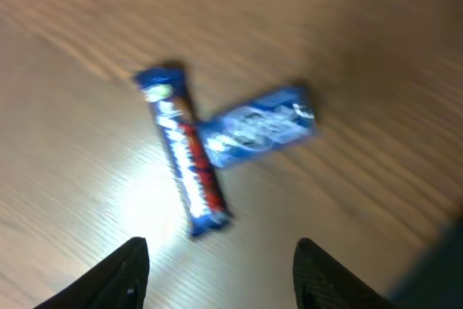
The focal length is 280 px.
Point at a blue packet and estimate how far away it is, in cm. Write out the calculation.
Position in the image: (271, 121)
Endpoints: (205, 147), (310, 106)
Span in pixels = sqrt((310 - 205)^2 + (147 - 106)^2) = 113 px
Physical span: about 8.1 cm
Depth = focal length * physical span / span in pixels = 280 * 8.1 / 113 = 20.1 cm
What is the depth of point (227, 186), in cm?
24.2
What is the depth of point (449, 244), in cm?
21.8
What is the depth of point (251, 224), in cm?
24.5
